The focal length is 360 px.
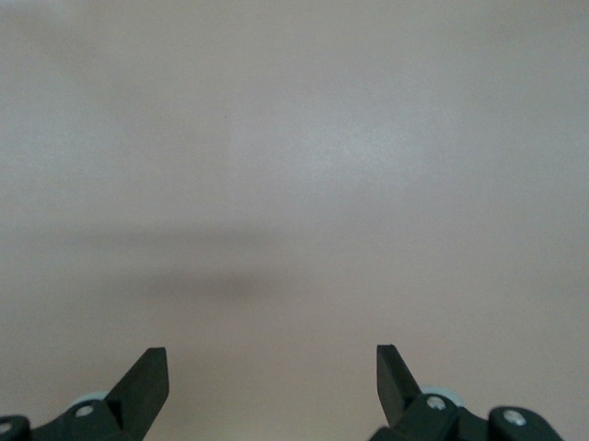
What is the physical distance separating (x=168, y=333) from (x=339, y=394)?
0.331 metres

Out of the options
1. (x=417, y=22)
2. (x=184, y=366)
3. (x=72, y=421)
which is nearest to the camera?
(x=72, y=421)

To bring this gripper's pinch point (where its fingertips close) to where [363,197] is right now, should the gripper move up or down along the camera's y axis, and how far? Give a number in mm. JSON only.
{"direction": "up", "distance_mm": 101}

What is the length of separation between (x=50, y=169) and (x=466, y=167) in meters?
0.716

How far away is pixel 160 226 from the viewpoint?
0.618 metres

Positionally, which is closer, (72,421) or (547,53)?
(72,421)

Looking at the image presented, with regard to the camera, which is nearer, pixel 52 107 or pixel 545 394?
pixel 52 107

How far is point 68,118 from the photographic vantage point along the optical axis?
23.47 inches

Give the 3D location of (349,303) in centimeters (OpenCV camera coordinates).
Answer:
(9.4, 14.6, 63.7)

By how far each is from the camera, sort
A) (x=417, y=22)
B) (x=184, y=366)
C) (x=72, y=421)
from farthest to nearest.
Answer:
(x=184, y=366), (x=417, y=22), (x=72, y=421)

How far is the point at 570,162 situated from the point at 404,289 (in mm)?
363

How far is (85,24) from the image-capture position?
22.83 inches

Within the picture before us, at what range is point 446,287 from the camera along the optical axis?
63.6 cm

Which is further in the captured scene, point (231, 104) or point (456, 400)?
point (456, 400)

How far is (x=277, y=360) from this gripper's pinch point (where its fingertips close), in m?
0.520

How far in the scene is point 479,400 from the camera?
0.661 meters

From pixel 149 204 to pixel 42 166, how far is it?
0.192m

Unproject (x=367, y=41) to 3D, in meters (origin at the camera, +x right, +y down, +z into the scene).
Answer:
(0.118, -0.300, 0.589)

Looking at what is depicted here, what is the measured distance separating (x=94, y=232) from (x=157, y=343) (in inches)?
8.89

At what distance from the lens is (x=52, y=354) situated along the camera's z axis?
63.8 centimetres

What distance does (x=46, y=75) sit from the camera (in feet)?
1.929

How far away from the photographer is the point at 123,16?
57.9cm

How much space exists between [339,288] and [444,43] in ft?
1.486

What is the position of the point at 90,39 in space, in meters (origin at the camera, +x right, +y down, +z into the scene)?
(-0.341, -0.302, 0.583)

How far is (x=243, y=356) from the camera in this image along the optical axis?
64.4 cm

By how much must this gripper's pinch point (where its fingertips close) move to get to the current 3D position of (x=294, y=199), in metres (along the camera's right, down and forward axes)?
(0.006, -0.098, 0.453)

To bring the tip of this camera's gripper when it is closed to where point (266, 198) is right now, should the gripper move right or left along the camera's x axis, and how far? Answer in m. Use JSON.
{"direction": "left", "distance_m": 0.042}
